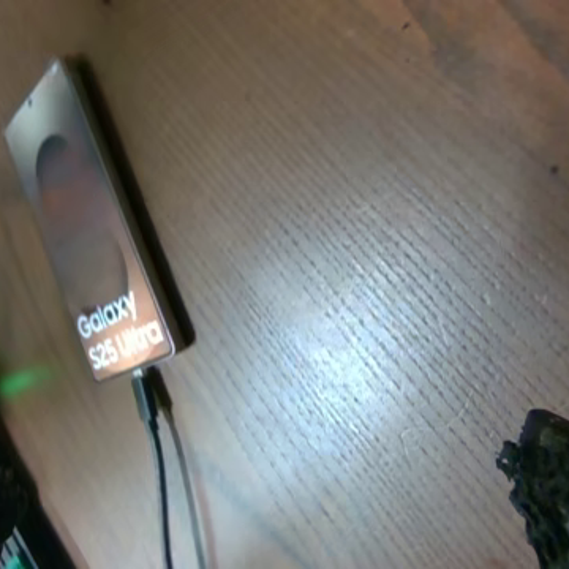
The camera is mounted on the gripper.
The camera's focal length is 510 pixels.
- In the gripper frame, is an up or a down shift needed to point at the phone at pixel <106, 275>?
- down
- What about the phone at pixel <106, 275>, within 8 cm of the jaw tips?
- no
